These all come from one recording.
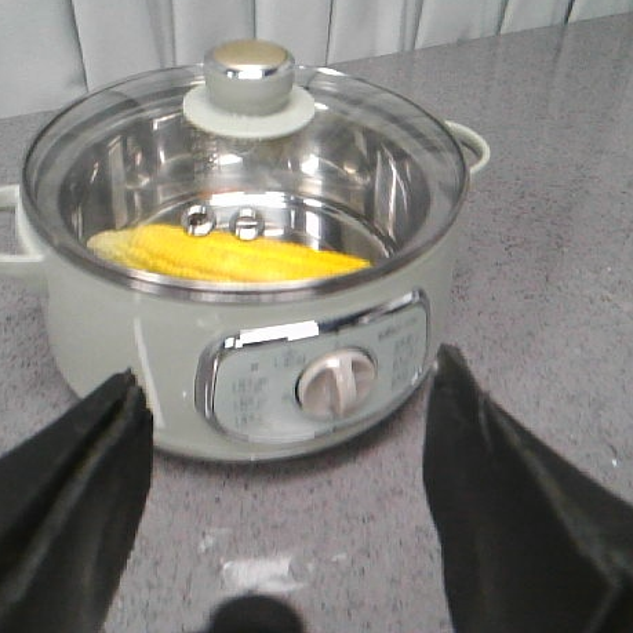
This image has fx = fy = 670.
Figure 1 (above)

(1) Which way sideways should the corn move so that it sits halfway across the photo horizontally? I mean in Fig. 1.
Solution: Right.
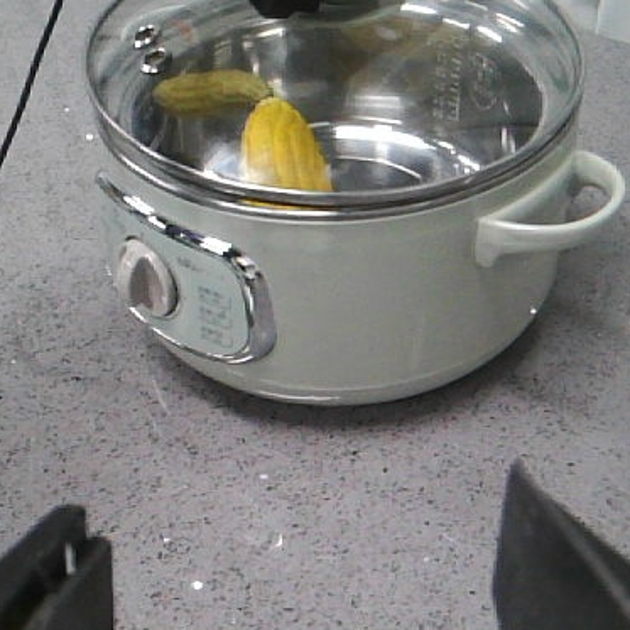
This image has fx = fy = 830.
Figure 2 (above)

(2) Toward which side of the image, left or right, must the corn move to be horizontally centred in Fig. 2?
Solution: Right.
